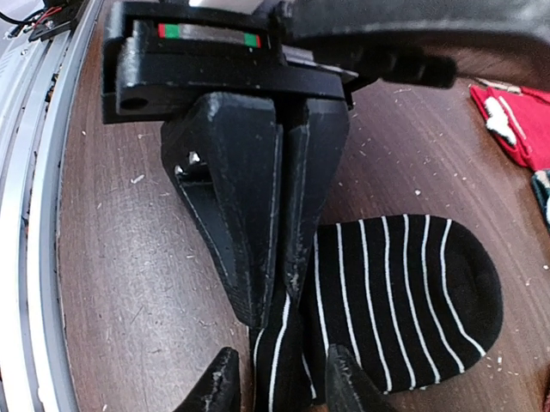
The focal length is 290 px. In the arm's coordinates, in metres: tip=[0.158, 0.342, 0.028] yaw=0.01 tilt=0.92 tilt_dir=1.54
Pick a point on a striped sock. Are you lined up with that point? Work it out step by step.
Striped sock: pixel (401, 289)
Spot straight below the gripper: (283, 360)
Error right in the image ≈ 0.055 m
Error up in the image ≈ 0.026 m
Image right, in the arm's axes = (cos(yaw), sin(yaw)) = (cos(0.01), sin(0.01)) = (1.000, 0.010)
Image up, in the arm's axes = (-sin(yaw), cos(yaw)) = (-0.010, 1.000)
Move = error right · image right + error up · image up = 0.055 · (1.000, 0.010) + 0.026 · (-0.010, 1.000) = (0.055, 0.027) m
Target = tip + move = (0.158, 0.342) + (0.055, 0.027) = (0.213, 0.369) m
Distance to move = √(0.055² + 0.027²) = 0.061 m
Lined up (within 0.02 m)? 0.061 ≥ 0.02, so no
